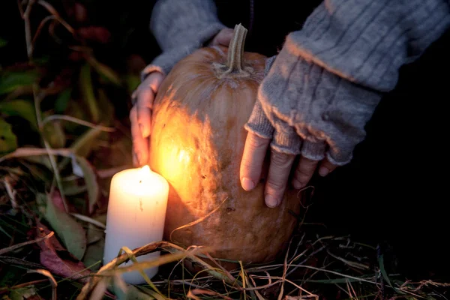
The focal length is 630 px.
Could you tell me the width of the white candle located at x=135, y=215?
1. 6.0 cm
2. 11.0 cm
1
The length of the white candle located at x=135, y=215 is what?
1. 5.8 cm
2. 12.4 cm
2
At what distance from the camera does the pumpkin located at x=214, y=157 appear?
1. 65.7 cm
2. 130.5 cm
1
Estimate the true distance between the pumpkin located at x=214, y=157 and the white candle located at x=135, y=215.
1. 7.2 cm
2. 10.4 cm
2
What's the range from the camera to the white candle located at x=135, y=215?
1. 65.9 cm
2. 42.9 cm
1
